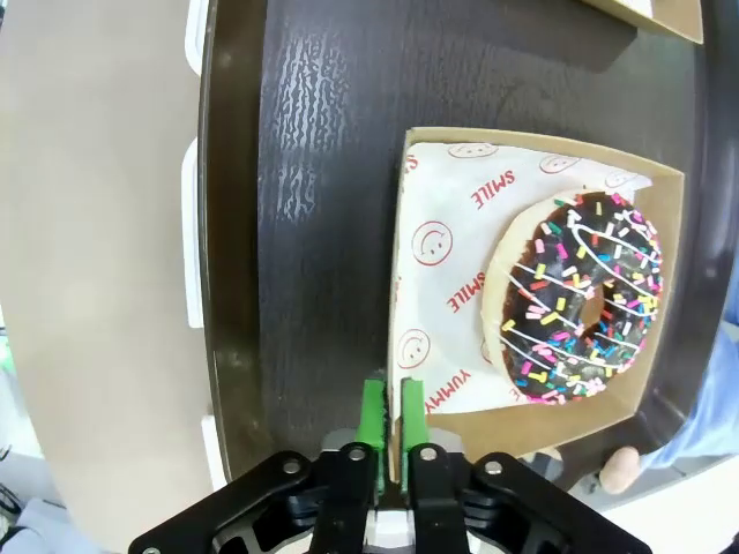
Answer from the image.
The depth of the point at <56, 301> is 14.0 inches.
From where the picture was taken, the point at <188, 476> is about 17.2 inches away.
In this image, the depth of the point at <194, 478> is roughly 17.3 inches.
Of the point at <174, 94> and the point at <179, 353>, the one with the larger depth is the point at <179, 353>.
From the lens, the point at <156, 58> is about 12.1 inches away.
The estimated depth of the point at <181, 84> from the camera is 12.6 inches.
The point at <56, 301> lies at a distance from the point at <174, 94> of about 9.7 inches.
